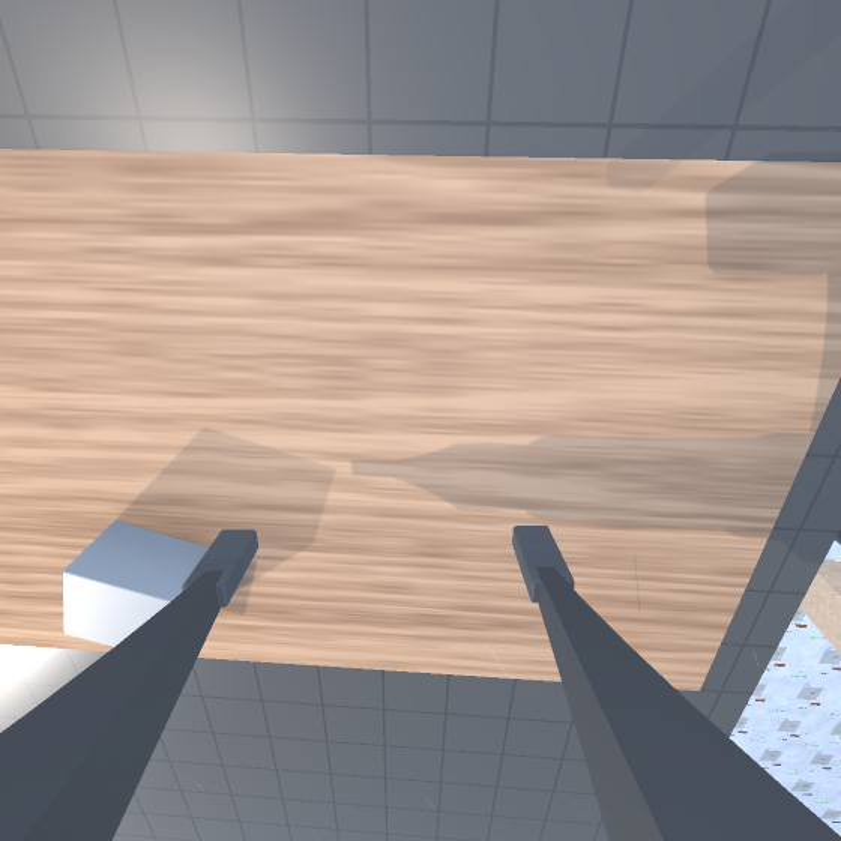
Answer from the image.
<question>The block - right of the hand or not? Answer in JSON.</question>
<answer>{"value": false}</answer>
<question>The spot at (194, 123) - right of the hand or not? Answer in JSON.</question>
<answer>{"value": false}</answer>
<question>The spot at (706, 424) - right of the hand or not? Answer in JSON.</question>
<answer>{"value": true}</answer>
<question>The spot at (811, 484) - right of the hand or not? Answer in JSON.</question>
<answer>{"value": true}</answer>
<question>Quick check: fingertips to the block, along the approach axis, how far, in mm? Answer in JSON.</question>
<answer>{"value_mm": 33}</answer>
<question>Figure out if the end effector must move up or down in its own image frame to point at the block. Answer in JSON.</question>
<answer>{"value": "down"}</answer>
